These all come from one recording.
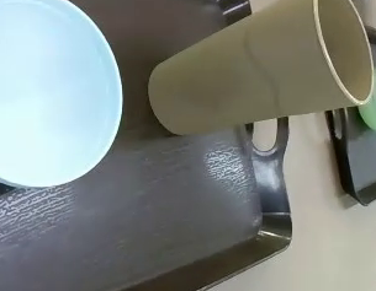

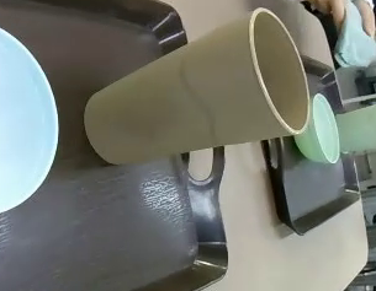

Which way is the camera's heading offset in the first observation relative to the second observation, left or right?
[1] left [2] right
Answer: [1] left
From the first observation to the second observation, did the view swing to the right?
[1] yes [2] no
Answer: [1] yes
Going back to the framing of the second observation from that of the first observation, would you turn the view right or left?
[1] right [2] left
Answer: [1] right
